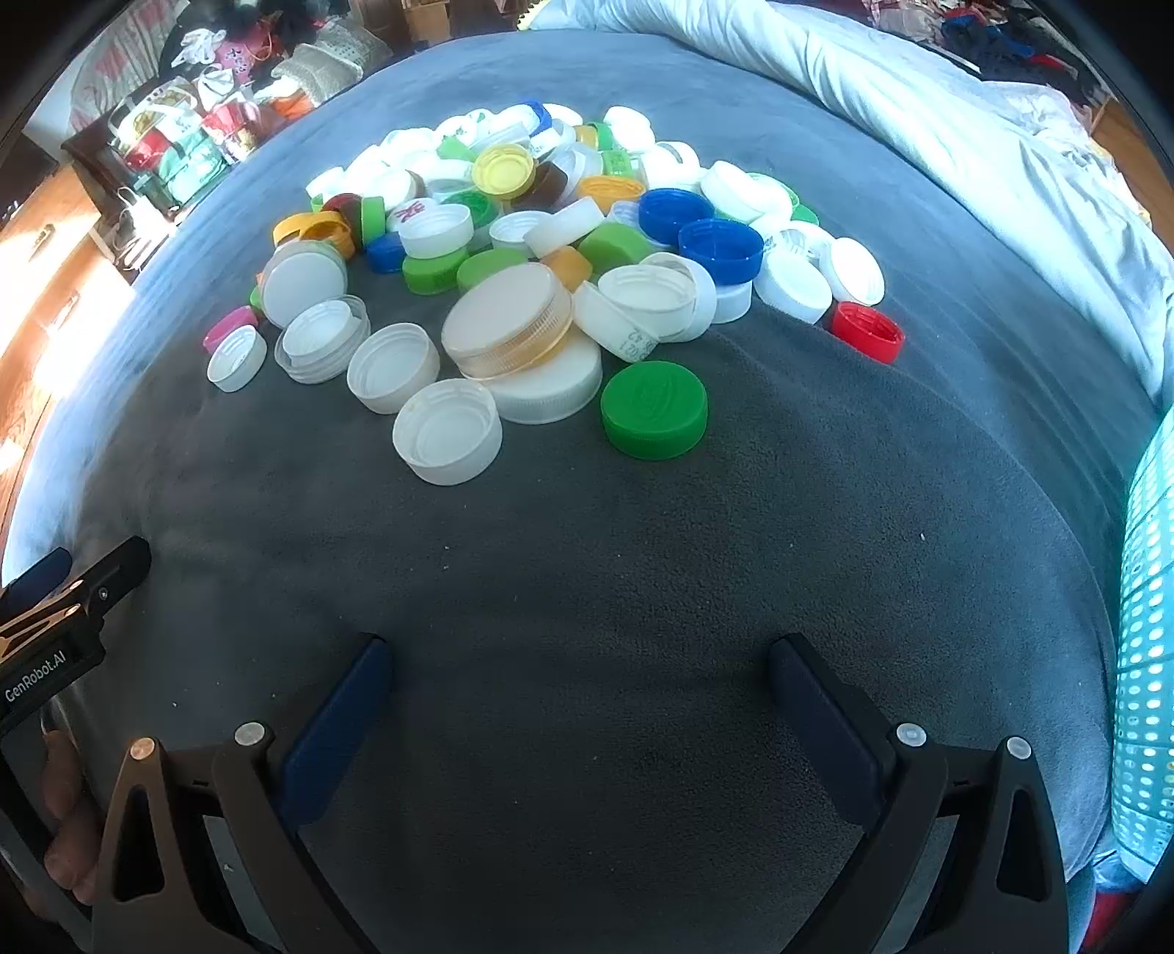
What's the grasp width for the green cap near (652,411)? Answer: 2.9 centimetres.
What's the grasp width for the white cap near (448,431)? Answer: 2.9 centimetres.
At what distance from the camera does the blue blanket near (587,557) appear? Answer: 11.1 centimetres.
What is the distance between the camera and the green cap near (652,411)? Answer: 11.5 centimetres.
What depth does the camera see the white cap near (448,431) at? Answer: 11.6 centimetres.
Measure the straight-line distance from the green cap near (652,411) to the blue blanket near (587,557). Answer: 4.2 centimetres.
